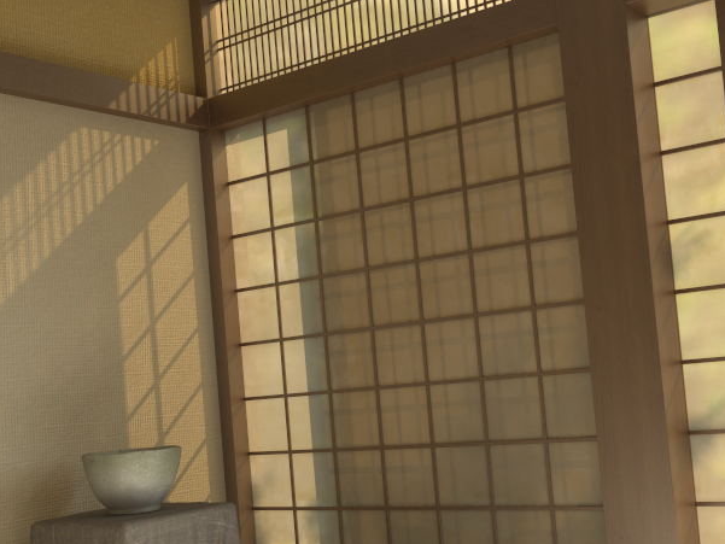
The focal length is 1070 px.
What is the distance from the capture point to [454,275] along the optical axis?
4226 mm

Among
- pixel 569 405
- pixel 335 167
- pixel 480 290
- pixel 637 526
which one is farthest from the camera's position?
pixel 335 167

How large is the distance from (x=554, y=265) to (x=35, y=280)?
200 centimetres

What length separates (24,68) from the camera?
4.21 m

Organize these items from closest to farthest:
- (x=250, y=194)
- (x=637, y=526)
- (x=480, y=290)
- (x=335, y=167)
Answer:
(x=637, y=526), (x=480, y=290), (x=335, y=167), (x=250, y=194)

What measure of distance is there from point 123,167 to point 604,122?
2.06m

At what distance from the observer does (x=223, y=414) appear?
485 cm

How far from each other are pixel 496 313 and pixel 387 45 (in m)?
1.18

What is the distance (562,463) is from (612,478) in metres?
0.26

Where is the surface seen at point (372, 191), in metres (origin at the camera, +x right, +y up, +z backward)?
(0.04, 0.34, -4.49)

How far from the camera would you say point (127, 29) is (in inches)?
187

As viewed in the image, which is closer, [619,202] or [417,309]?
[619,202]

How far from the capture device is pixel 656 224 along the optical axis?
3719 mm

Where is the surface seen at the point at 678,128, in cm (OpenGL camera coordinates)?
(112, 51, -380)

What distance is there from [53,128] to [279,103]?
96cm

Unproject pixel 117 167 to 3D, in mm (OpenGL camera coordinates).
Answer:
(-1039, 443, -4593)

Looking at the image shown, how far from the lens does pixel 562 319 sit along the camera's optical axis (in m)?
3.93

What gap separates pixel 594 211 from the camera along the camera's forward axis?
3768mm

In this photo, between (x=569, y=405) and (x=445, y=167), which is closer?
(x=569, y=405)

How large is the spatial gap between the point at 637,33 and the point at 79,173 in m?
2.26

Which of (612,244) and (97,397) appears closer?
(612,244)

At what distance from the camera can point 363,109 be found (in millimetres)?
4535

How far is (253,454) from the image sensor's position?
15.9ft
